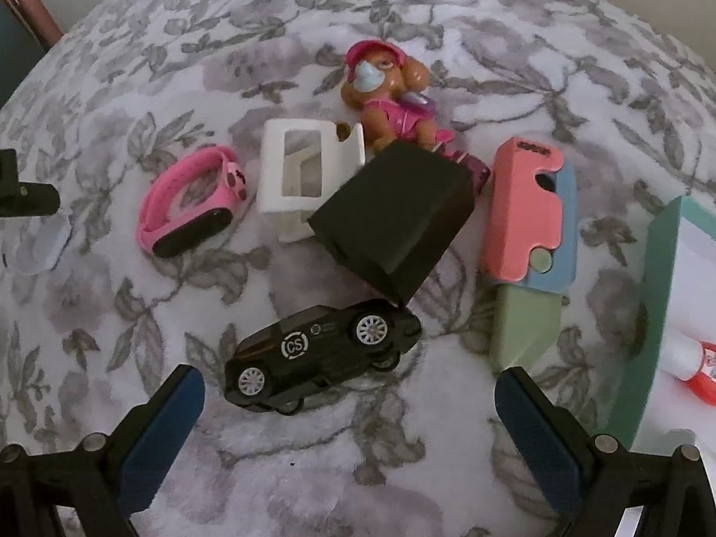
Panning a tight window horizontally from the pink wristband toward the black toy car: is that a pan to the right or left? Answer in JSON.
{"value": "right"}
To drag a selection box from the center of the pink wristband to the center of the black toy car in top-origin pixel coordinates, would the y displacement be positive or negative? Answer in JSON.
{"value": "positive"}
Would the horizontal pixel coordinate of the centre be larger than that of the pink wristband? Answer in JSON.
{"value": "yes"}
A scan reads the image's pixels row by row starting from the bottom. Which does it reach first, the black toy car or the pink wristband? Answer in JSON.
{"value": "the black toy car"}
